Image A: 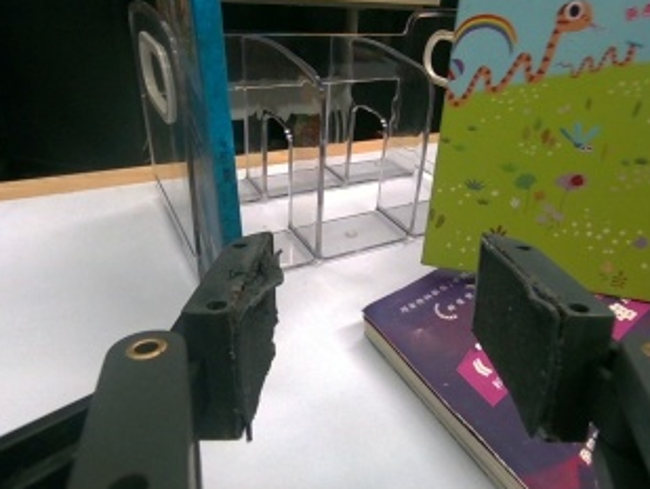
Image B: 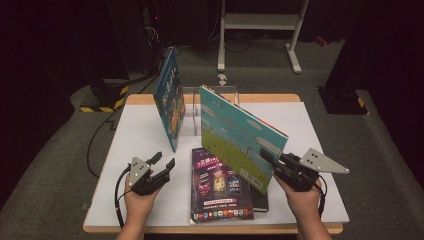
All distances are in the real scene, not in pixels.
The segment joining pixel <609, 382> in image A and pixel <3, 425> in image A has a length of 22.9cm.
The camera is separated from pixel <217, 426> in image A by 7.9cm.
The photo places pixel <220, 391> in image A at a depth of 7.7cm.
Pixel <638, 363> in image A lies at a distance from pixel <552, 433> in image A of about 2.0cm.
